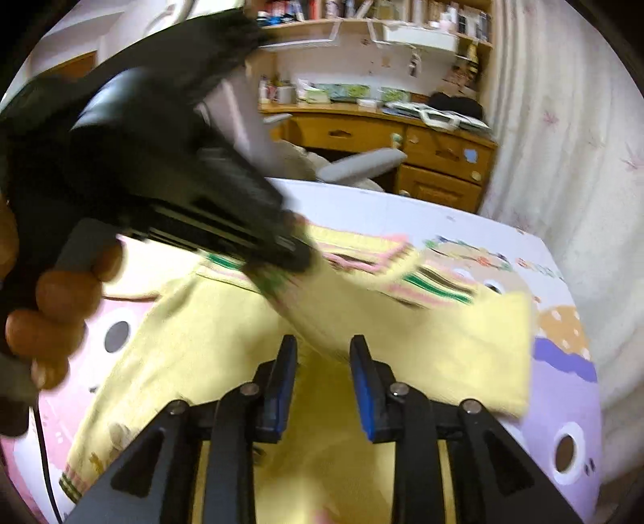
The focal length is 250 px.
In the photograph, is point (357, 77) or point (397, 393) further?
point (357, 77)

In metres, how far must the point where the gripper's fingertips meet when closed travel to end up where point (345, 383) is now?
0.056

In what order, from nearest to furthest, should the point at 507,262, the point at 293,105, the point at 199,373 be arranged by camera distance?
the point at 199,373 < the point at 507,262 < the point at 293,105

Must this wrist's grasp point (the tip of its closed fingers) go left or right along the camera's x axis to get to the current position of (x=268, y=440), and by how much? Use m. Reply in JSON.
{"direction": "left", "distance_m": 0.019}

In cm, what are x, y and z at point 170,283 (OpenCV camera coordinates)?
(-16.1, 0.6, 22.6)

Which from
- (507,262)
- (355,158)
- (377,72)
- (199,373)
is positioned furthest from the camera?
(377,72)

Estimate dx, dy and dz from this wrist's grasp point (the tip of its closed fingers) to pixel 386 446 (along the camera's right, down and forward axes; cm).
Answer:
(4.1, 7.6, 0.4)

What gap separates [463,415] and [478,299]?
0.628 feet

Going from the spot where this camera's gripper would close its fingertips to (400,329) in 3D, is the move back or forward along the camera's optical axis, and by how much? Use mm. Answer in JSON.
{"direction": "forward", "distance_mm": 54}

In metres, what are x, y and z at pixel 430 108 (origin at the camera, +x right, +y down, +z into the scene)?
(0.406, -0.640, 0.703)

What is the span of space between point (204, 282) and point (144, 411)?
0.463 feet

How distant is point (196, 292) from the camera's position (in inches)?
8.82

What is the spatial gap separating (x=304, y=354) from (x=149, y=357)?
0.141 m

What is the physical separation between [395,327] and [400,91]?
1394mm

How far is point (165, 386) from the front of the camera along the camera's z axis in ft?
0.509

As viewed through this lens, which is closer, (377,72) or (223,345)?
(223,345)

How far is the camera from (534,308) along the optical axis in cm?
21.7

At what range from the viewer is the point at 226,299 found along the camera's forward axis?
0.718 feet

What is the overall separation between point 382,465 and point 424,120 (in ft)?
2.979

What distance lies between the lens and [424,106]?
721 millimetres

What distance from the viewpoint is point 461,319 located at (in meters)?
0.196

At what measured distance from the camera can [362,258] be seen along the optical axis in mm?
260

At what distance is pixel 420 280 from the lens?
234 mm

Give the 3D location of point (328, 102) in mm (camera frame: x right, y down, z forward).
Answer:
(23, -804, 929)

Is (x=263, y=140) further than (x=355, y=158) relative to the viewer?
No

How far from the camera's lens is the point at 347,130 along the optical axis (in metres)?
0.825

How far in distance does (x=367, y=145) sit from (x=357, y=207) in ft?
2.108
